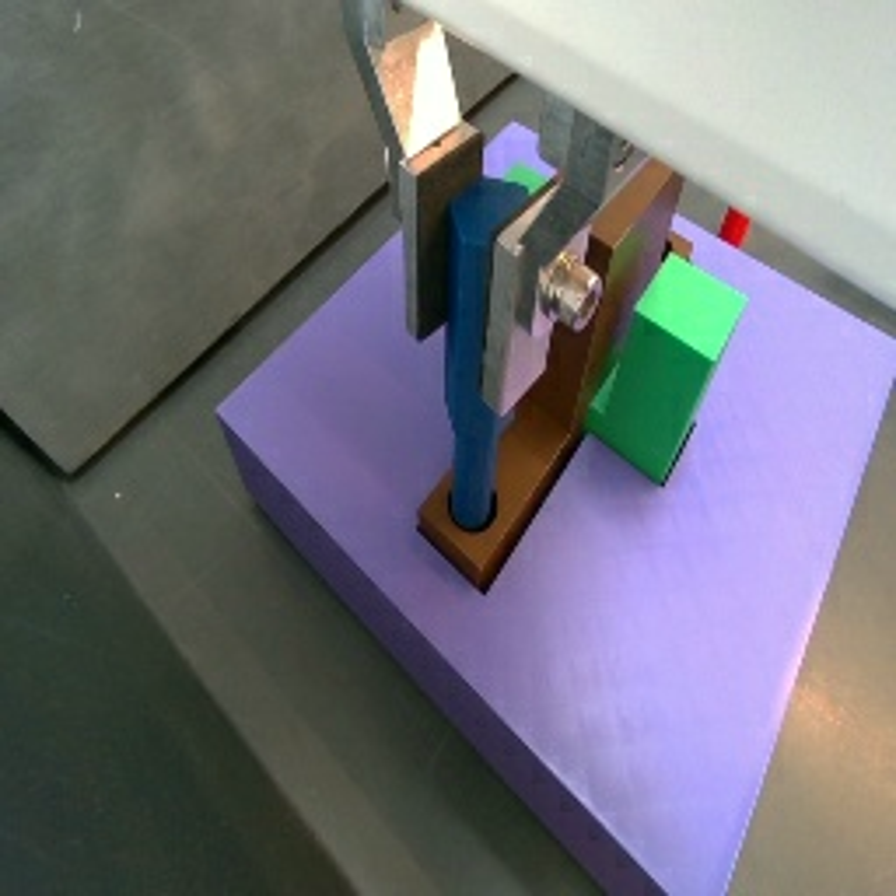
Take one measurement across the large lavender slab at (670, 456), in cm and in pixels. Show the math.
Actual size ~ 23.9 cm
Endpoints: (427, 691), (828, 305)
Size in the image = sqrt((828 - 427)**2 + (691 - 305)**2) = 557 px
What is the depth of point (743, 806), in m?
0.17
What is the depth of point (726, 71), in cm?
6.2
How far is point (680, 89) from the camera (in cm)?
6.4
